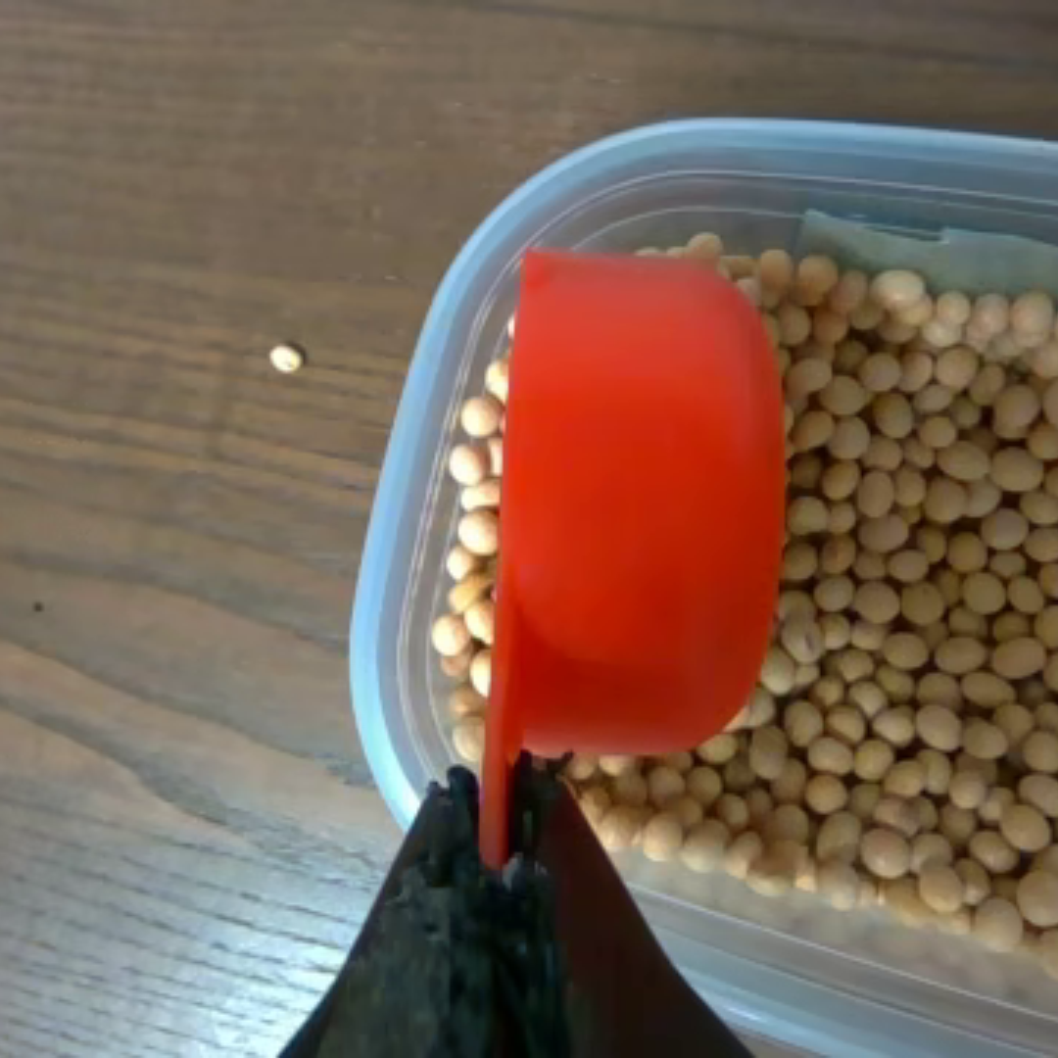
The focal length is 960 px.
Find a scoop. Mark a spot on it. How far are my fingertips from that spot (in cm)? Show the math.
Where the fingertips would meet: pixel (467, 874), depth ≈ 9.5 cm
Scoop: pixel (645, 439), depth ≈ 9.3 cm
Forward = object depth − fingertip depth = 9.3 − 9.5 = -0.2 cm
Right of the fingertips ≈ 1.7 cm
Down from the fingertips ≈ -4.3 cm
Distance = √(forward² + right² + down²) = √((-0.2)² + 1.7² + (-4.3)²) = 4.6 cm
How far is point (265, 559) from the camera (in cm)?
21.5
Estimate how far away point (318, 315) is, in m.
0.218
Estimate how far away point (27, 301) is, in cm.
23.4
